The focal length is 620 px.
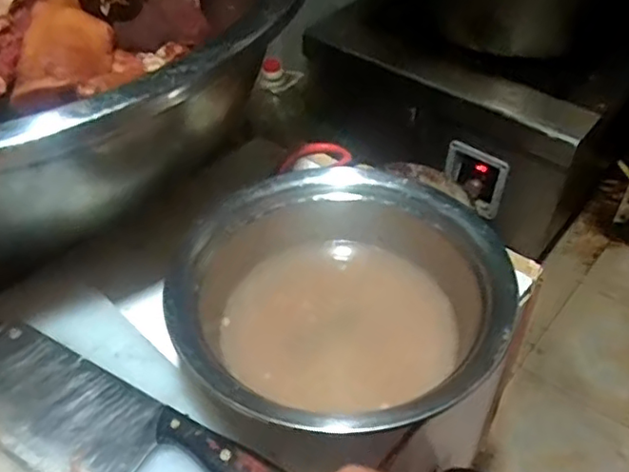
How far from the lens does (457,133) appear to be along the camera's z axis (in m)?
1.30

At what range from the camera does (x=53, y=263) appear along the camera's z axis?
1.993 feet

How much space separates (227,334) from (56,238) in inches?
7.62

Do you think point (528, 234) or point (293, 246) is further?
point (528, 234)

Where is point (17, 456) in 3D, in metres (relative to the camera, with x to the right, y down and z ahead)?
(-0.209, 0.155, 0.438)

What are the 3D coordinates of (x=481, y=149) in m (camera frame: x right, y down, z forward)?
(0.348, -0.180, 1.301)

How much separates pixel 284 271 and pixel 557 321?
40.64 inches

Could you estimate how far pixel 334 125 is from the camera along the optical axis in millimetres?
1579

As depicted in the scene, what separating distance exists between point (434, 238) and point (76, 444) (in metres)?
0.32

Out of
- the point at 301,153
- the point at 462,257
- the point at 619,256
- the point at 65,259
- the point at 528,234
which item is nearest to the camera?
the point at 462,257

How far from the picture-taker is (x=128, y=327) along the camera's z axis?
0.52 m

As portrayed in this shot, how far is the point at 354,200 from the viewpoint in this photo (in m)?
0.55

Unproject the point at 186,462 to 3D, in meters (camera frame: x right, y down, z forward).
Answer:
(-0.088, 0.155, 0.427)

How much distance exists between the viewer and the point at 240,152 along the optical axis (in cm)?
71.5

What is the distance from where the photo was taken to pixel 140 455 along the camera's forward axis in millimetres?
434

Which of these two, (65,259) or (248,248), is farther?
(65,259)

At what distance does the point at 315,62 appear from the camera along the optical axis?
4.688 ft

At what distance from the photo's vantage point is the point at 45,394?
0.47 m

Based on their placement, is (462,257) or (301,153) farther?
(301,153)

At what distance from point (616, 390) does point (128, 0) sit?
3.883ft

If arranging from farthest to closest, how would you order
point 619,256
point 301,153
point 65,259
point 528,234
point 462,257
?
point 619,256 > point 528,234 > point 301,153 > point 65,259 > point 462,257

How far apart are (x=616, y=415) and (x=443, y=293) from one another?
946mm

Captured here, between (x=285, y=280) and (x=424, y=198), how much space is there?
0.460 feet
